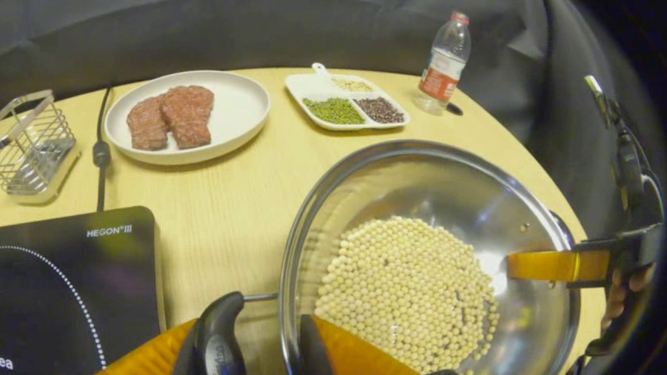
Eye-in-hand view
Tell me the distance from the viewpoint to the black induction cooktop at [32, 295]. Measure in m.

Approximately 0.080 m

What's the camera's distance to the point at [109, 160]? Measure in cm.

Approximately 20.8 cm

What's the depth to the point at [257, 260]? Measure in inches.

Approximately 8.2 in

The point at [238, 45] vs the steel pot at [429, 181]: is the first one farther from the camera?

Yes

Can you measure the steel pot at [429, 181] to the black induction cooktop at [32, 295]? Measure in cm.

Approximately 33.2 cm

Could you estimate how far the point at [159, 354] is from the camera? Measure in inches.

Approximately 3.2 in

